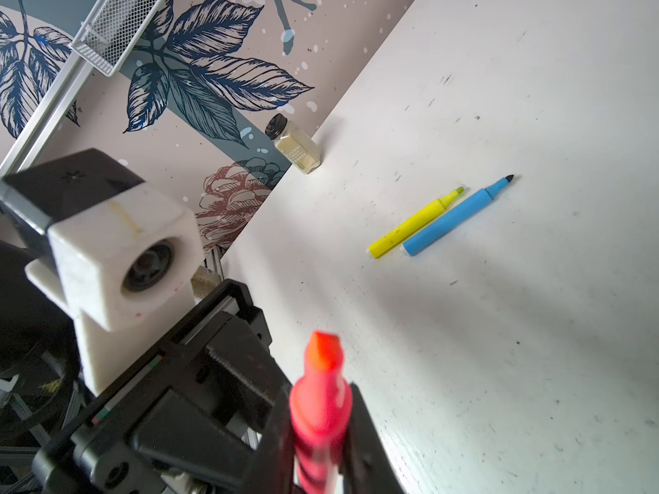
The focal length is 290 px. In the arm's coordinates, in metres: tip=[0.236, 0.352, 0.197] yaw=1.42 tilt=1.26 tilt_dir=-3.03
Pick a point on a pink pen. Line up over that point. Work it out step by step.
Pink pen: pixel (322, 392)
Going straight down, the gripper lands at: (481, 447)
Gap right in the image ≈ 0.023 m (measured parallel to the ground, though from here the point appears left of the landing spot)
Gap up in the image ≈ -0.007 m (measured parallel to the ground, though from here the point appears above the landing spot)
Image right, in the arm's axes = (cos(yaw), sin(yaw)) = (cos(1.42), sin(1.42)) = (0.150, 0.989)
Image up, in the arm's axes = (-sin(yaw), cos(yaw)) = (-0.989, 0.150)
Move = gap right × image right + gap up × image up = 0.023 × (0.150, 0.989) + (-0.007) × (-0.989, 0.150) = (0.010, 0.022) m
Target = tip + move = (0.236, 0.352) + (0.010, 0.022) = (0.246, 0.374) m
Distance to move = √(0.010² + 0.022²) = 0.024 m
Lined up already (within 0.02 m)? 0.024 ≥ 0.02, so no
